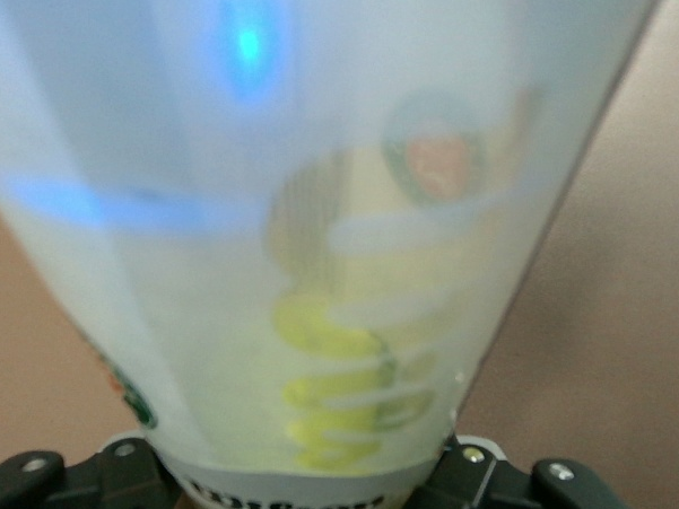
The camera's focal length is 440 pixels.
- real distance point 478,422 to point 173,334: 6.0 inches.
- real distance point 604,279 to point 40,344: 11.0 inches.
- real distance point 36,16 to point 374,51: 1.4 inches.
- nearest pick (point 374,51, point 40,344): Point 374,51.
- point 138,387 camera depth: 2.3 inches.
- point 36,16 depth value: 1.7 inches.
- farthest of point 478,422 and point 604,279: Point 604,279.
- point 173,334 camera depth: 2.1 inches.
